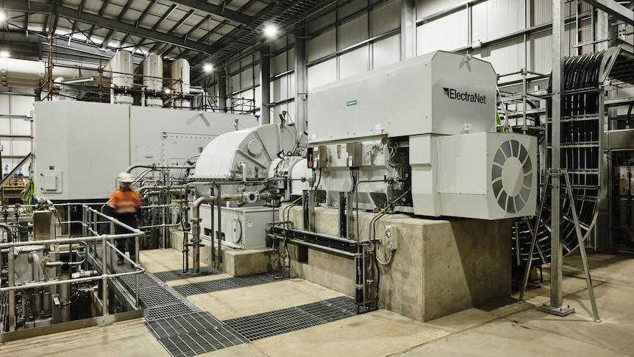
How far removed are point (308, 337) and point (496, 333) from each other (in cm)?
169

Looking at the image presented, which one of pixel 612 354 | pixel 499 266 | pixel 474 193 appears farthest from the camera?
pixel 499 266

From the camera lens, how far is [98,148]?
374 inches

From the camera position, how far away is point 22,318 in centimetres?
559

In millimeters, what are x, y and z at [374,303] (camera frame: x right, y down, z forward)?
(618, 1356, 4594)

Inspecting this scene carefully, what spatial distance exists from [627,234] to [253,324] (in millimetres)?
7405

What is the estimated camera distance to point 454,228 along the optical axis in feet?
14.4

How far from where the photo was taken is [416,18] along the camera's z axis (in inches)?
410

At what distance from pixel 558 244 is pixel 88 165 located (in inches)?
359

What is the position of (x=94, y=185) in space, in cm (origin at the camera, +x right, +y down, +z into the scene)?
(-498, 15, 948)

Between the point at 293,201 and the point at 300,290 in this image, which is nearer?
the point at 300,290

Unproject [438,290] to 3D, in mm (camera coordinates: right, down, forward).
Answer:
(1217, 1117, 4234)

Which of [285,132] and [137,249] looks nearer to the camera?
[137,249]

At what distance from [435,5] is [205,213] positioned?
709 cm

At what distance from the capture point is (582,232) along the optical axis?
4.92 m

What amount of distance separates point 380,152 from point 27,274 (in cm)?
449

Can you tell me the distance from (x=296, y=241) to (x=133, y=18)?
493 inches

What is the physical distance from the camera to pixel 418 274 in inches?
163

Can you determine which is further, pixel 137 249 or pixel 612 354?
pixel 137 249

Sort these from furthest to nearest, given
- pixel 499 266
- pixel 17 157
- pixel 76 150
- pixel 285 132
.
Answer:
pixel 17 157
pixel 76 150
pixel 285 132
pixel 499 266

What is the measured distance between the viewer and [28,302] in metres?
5.71

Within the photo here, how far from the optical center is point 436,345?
11.6 feet

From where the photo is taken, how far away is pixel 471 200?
4133 millimetres
